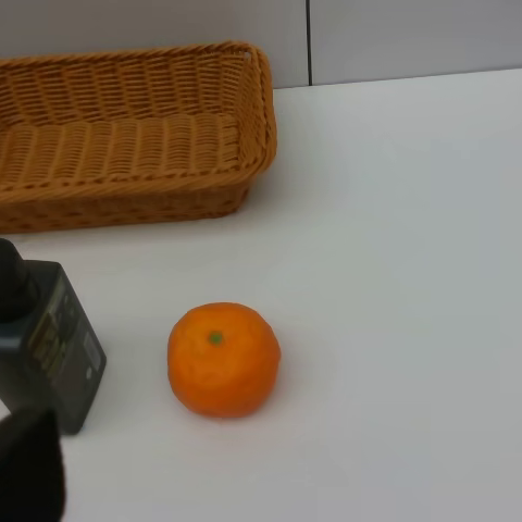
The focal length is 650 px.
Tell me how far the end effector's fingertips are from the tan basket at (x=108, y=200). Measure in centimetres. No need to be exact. 43 cm
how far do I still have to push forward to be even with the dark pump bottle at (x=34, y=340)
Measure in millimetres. 220 mm
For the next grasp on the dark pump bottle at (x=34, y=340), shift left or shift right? left
